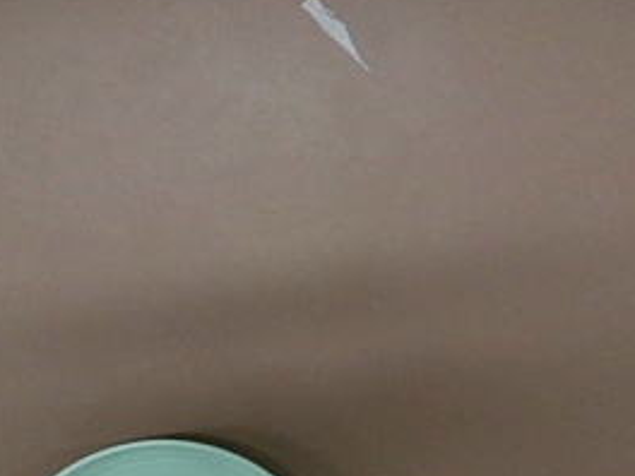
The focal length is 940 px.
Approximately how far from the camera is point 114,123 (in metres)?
0.532

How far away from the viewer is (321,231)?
0.542 metres

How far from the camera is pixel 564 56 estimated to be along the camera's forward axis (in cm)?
54.3

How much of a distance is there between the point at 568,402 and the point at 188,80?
0.954ft

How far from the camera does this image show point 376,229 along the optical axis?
54.4 cm

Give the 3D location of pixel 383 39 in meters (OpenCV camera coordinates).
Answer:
(0.038, -0.115, 0.537)

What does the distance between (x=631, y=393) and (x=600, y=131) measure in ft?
0.510

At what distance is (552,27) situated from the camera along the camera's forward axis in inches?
21.32

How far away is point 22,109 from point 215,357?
0.593ft

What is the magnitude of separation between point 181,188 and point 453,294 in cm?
16.9

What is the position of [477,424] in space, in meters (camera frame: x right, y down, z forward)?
(0.093, 0.108, 0.553)

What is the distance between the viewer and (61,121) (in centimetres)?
53.1

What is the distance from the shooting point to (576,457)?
0.557 m

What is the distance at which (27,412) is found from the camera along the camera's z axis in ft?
1.772

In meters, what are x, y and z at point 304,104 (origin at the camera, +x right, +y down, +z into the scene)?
(-0.008, -0.078, 0.537)

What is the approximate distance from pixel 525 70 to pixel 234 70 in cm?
17.0

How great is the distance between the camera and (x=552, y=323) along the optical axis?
0.552 m

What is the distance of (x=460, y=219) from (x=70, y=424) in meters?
0.255
